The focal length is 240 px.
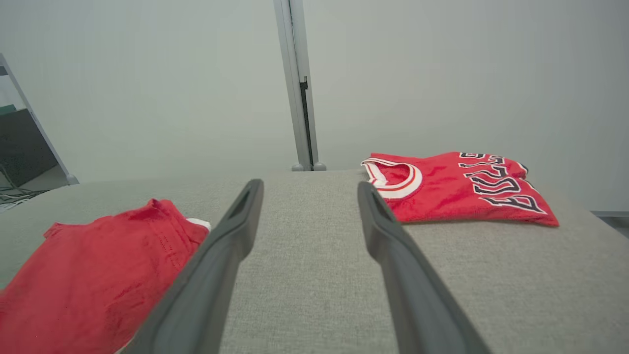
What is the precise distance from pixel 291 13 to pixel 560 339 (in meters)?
0.714

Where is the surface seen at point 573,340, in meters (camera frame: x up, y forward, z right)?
(-0.124, 0.164, 0.192)

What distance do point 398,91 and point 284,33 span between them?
329 millimetres

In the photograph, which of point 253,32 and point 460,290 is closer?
point 460,290

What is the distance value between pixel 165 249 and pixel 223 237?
204 millimetres

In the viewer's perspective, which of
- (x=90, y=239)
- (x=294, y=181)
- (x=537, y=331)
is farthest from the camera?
(x=294, y=181)

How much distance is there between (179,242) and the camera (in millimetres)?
242

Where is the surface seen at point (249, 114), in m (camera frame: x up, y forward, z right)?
(0.172, 0.717, -0.191)

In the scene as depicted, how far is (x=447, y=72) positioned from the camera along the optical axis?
0.603m

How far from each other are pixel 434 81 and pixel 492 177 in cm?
38.4

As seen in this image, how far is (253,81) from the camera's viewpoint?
0.672m

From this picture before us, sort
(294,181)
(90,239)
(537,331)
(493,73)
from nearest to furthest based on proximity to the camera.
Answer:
(537,331)
(90,239)
(294,181)
(493,73)

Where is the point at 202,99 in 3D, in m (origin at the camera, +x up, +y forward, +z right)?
(0.217, 0.716, -0.332)

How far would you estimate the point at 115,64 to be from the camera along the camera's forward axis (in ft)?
2.314

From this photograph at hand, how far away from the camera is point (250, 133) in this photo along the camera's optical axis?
0.745 meters

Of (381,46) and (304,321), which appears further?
(381,46)

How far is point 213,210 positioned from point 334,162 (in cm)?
46.0

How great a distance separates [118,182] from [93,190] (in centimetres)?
5.0

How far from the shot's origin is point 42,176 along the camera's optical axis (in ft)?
5.240

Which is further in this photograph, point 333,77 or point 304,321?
point 333,77

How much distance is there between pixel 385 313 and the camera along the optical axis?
0.198m

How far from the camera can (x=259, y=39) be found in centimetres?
62.3

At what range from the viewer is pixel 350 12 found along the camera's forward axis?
0.573 metres
